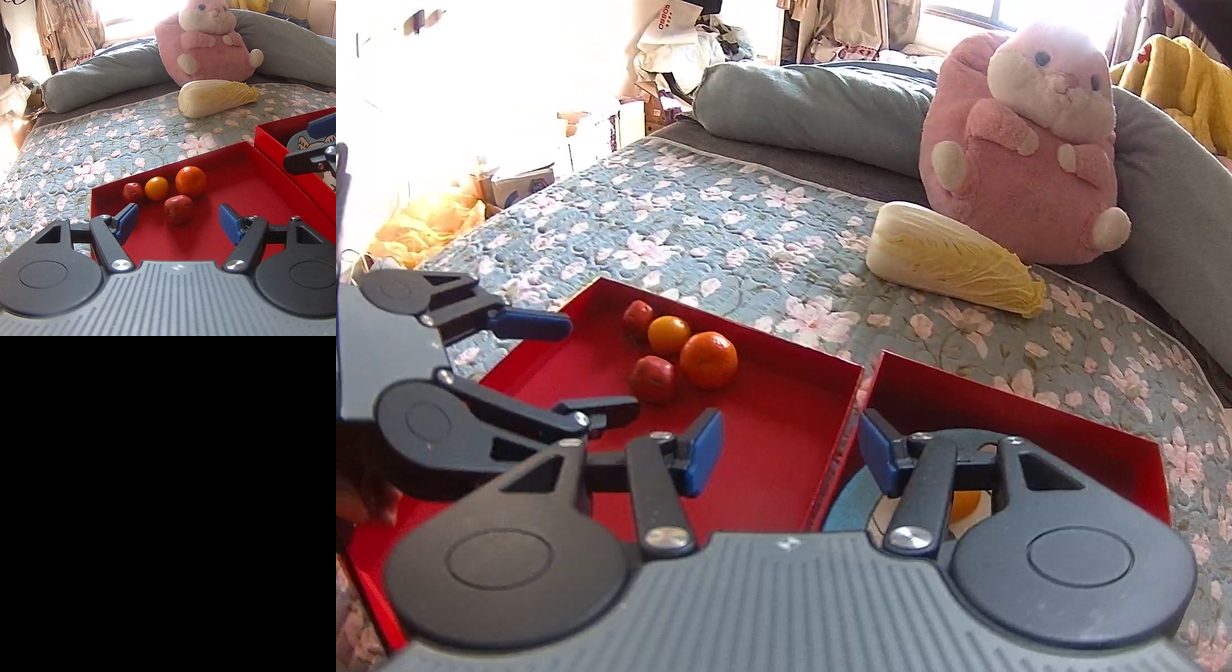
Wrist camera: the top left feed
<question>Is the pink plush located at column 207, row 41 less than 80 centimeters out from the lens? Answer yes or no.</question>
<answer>Yes</answer>
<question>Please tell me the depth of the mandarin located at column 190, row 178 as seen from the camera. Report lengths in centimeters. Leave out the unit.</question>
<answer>23.5</answer>
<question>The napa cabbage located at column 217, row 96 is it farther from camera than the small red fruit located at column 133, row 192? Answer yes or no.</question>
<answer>Yes</answer>
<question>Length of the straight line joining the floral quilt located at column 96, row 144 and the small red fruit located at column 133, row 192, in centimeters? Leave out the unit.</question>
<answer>20.2</answer>
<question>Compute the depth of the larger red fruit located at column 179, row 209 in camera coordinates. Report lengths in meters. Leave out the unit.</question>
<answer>0.212</answer>
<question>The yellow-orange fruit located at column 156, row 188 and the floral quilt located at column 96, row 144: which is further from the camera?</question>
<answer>floral quilt</answer>
